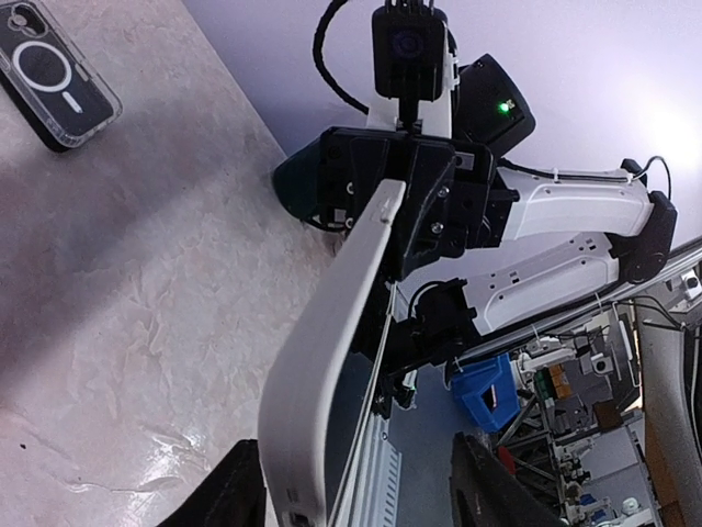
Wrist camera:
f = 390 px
Give a pixel on a phone case, and its distance along the optical axis in m.
x=64, y=86, 0.214 metres
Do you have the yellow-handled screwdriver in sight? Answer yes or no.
No.
